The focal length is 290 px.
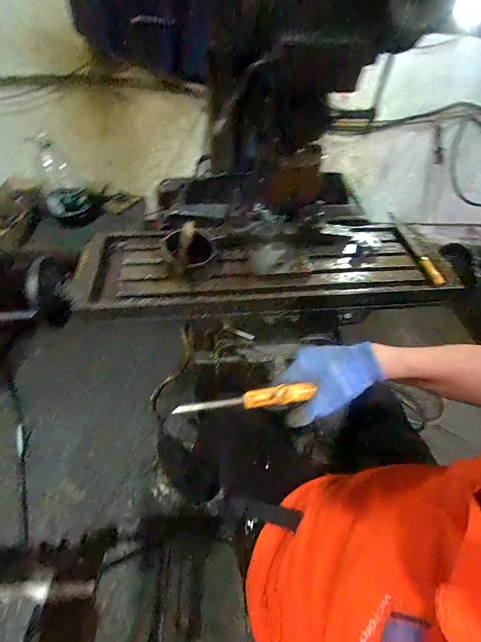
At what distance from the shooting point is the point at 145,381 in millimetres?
1417

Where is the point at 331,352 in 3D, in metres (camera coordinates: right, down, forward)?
(0.110, 0.038, 0.351)

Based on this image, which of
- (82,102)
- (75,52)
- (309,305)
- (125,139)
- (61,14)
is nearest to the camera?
(309,305)

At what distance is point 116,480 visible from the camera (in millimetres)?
1200

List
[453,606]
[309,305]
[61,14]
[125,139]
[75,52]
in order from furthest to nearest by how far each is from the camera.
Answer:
[125,139], [75,52], [61,14], [309,305], [453,606]

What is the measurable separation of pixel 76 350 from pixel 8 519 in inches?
26.58

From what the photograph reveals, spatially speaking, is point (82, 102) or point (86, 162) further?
point (86, 162)

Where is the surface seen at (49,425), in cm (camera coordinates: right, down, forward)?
(-82.3, 44.9, 125.3)

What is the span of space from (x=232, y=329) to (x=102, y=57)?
139.4 centimetres

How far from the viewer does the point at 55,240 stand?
144.7 centimetres

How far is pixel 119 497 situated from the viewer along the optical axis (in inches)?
44.94

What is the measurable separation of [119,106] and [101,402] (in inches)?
55.43

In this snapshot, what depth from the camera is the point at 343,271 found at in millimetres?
635

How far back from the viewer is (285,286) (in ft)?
1.980

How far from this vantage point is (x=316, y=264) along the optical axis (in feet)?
2.076

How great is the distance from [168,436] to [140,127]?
146.7 centimetres

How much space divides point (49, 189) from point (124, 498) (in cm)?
141.0

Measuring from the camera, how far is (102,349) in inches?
56.64

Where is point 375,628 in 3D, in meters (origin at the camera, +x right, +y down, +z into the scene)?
(0.083, 0.190, 0.179)

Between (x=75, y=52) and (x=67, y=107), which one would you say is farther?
(x=67, y=107)

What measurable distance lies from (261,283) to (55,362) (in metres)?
1.223

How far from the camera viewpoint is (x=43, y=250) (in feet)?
4.691

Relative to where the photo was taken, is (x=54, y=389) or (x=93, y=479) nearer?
(x=93, y=479)
